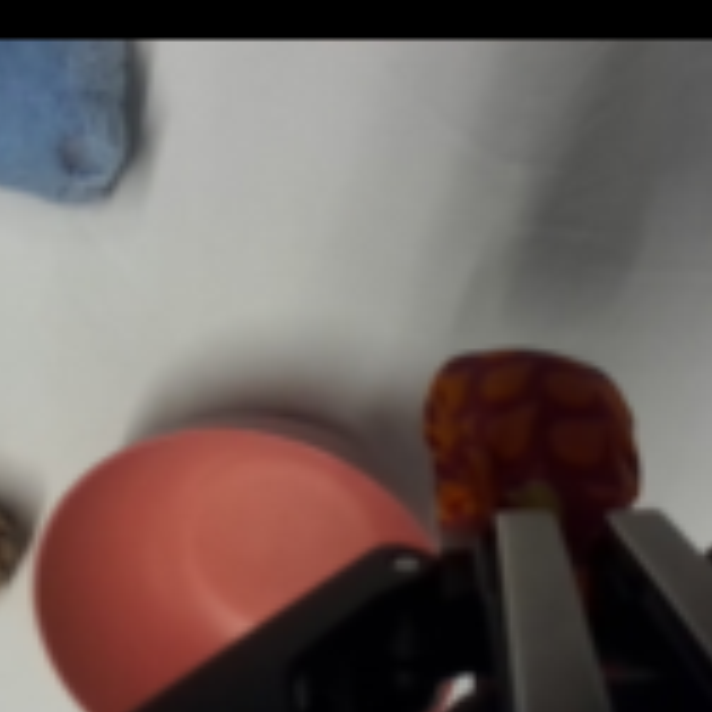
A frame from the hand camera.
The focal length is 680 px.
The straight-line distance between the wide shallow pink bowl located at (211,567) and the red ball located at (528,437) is 23.2 cm.
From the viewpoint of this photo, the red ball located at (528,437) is 13.0 cm away.
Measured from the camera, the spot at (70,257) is 29.8 cm away.
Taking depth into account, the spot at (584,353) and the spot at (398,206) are 9.6 cm apart.
